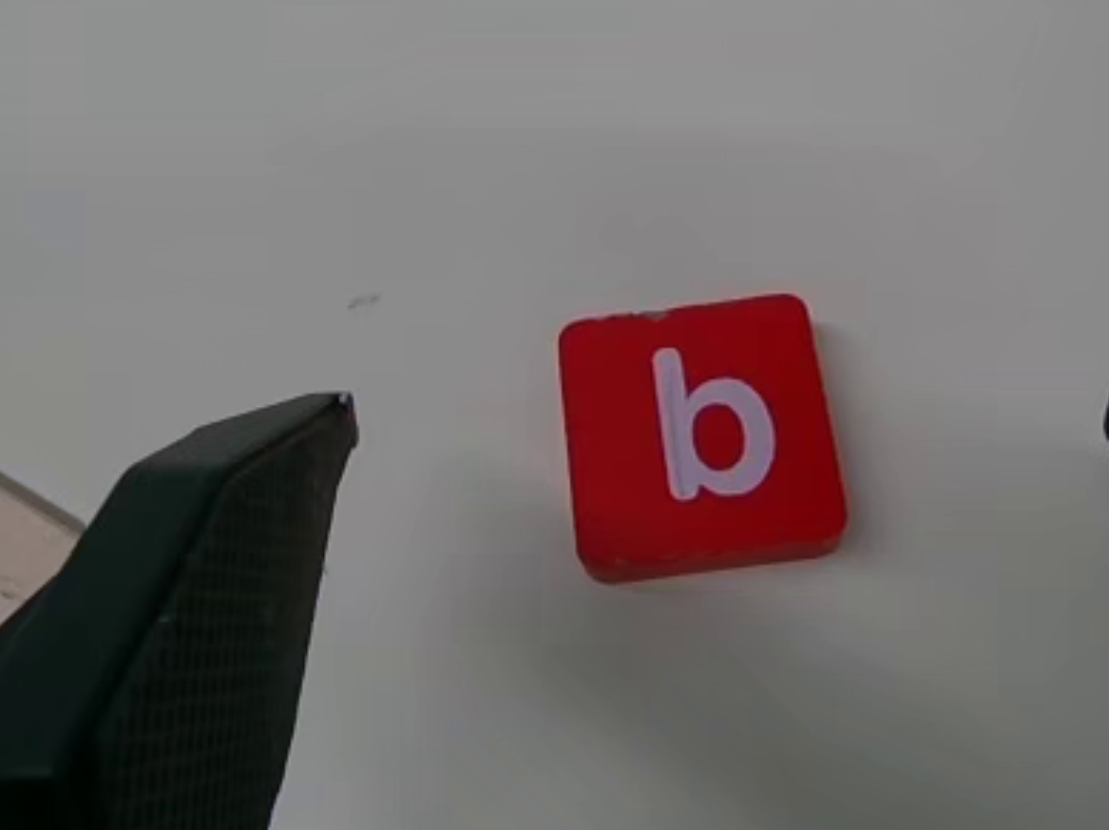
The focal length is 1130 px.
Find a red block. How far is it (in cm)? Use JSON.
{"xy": [699, 432], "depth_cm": 13.4}
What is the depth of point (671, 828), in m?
0.117
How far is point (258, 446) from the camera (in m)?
0.082
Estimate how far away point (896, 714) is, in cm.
12.4
